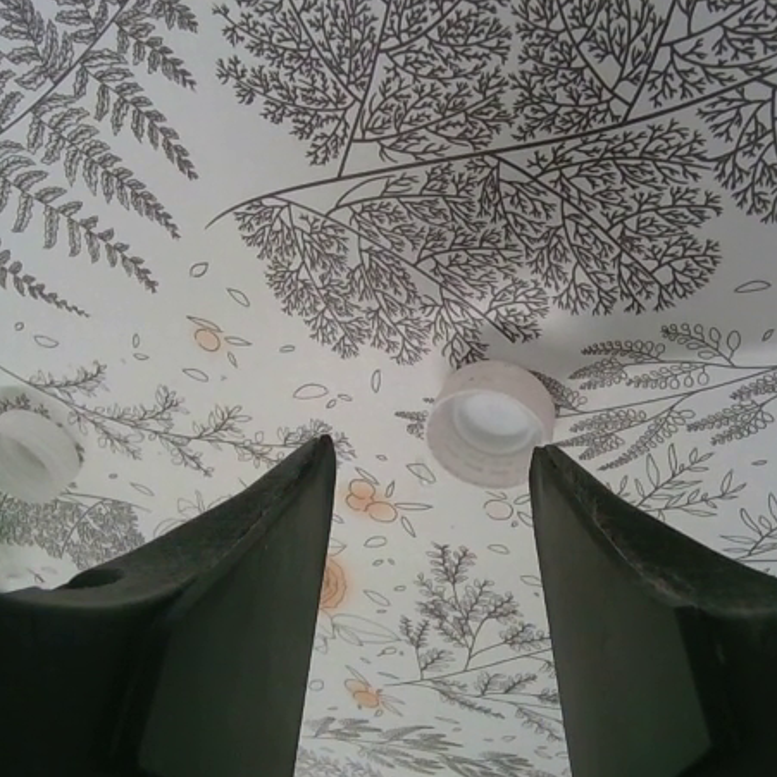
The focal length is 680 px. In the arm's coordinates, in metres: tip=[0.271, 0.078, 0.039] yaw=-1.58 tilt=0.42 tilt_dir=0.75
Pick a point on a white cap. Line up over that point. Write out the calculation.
White cap: at (491, 421)
Spot straight below the gripper: (458, 396)
Offset right in the picture ~ 0.008 m
Offset up in the picture ~ -0.008 m
Picture right, in the arm's axes = (cos(yaw), sin(yaw)) = (cos(-1.58), sin(-1.58)) = (-0.009, -1.000)
Picture up, in the arm's axes = (-sin(yaw), cos(yaw)) = (1.000, -0.009)
Move = offset right * picture right + offset up * picture up = 0.008 * (-0.009, -1.000) + (-0.008) * (1.000, -0.009) = (-0.008, -0.008) m
Goal = tip + move = (0.271, 0.078) + (-0.008, -0.008) = (0.263, 0.070) m
Distance to move = sqrt((-0.008)**2 + (-0.008)**2) = 0.011 m
Lined up already (within 0.02 m)? 0.011 < 0.02, so yes
